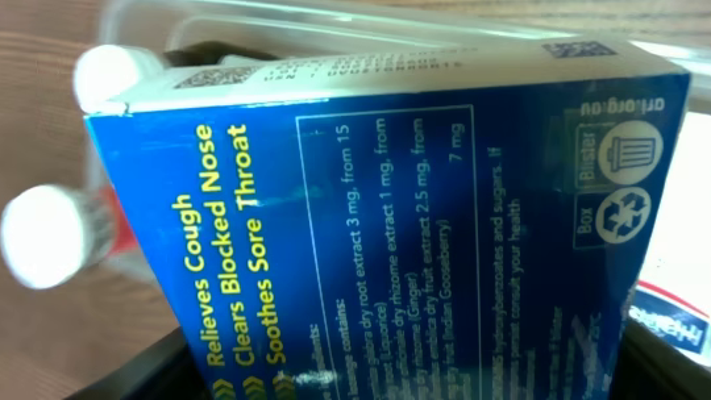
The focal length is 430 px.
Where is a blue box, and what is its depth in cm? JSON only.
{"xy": [393, 261], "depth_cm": 6.0}
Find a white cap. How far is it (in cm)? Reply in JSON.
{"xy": [112, 66], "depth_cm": 17.3}
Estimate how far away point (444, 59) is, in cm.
6.1
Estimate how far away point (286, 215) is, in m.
0.058
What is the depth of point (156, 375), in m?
0.061
